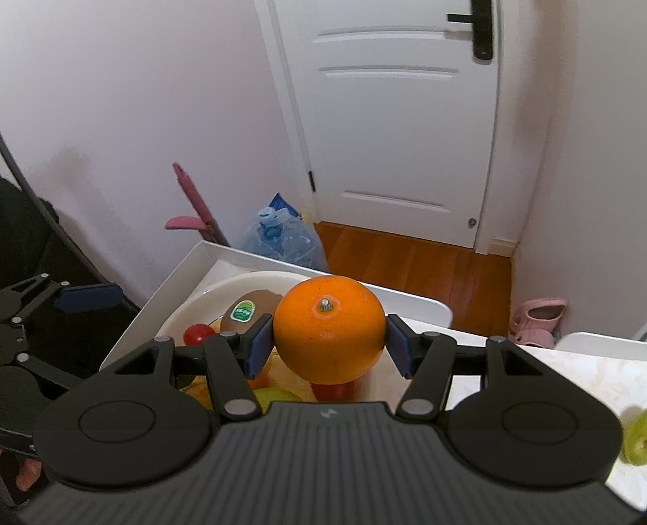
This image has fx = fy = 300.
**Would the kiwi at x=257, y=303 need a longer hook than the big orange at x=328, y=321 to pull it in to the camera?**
yes

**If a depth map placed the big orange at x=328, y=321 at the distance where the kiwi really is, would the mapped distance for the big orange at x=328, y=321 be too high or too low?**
too high

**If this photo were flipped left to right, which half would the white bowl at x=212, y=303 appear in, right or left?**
right

